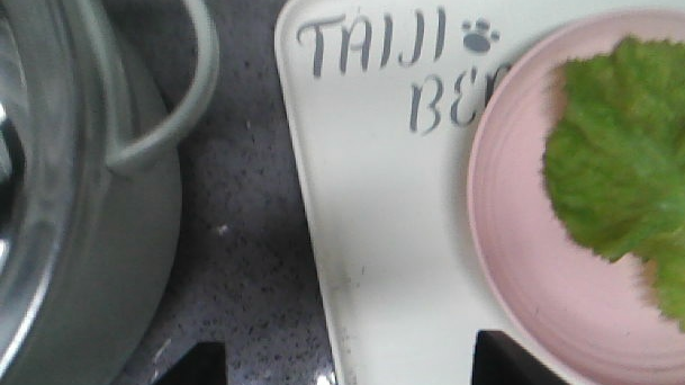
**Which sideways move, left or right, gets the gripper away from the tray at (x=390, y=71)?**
left

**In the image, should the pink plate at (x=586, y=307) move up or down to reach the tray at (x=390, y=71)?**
up

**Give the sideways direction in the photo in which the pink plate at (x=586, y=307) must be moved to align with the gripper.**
left

